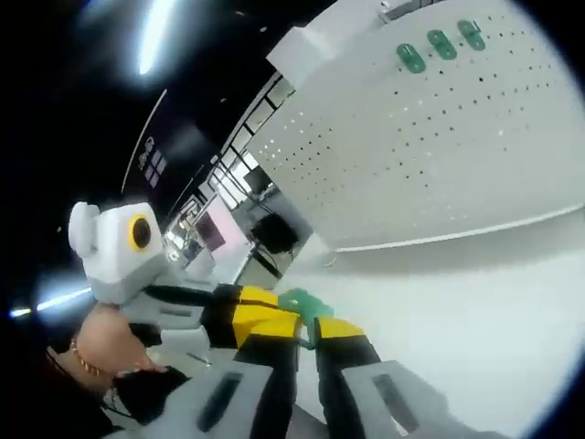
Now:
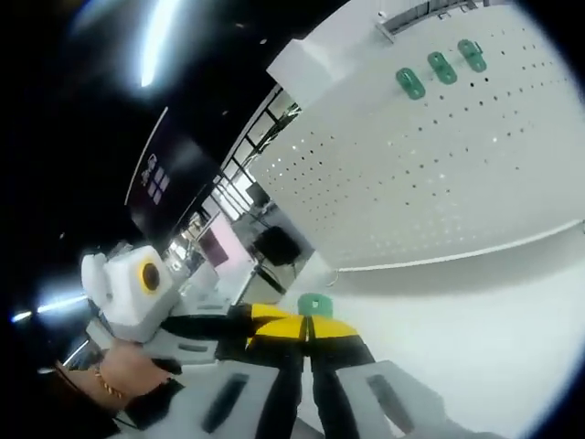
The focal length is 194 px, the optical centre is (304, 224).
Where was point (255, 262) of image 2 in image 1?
[252, 245]
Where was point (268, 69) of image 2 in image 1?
[267, 57]
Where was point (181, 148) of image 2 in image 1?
[180, 133]
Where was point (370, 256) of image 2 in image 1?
[369, 235]
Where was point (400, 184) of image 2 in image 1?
[399, 158]
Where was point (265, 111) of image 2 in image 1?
[264, 98]
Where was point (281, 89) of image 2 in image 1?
[280, 76]
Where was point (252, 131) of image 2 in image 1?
[251, 119]
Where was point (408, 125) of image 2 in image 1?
[406, 99]
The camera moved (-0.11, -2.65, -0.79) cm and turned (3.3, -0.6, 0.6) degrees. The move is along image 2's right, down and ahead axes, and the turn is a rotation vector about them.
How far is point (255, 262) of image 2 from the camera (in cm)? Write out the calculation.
Same point in image 1: (252, 245)
Lens distortion: small
Corrected for the turn = (252, 245) rotated by (-3.3, 0.6, -0.6) degrees = (254, 257)
Disparity in y = 257 - 262 = -5 px, too small to triangulate
Depth by eye: about 71.9 cm
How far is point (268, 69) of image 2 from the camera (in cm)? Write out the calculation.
Same point in image 1: (267, 57)
Lens distortion: too large to triangulate
Depth by eye: about 230.5 cm
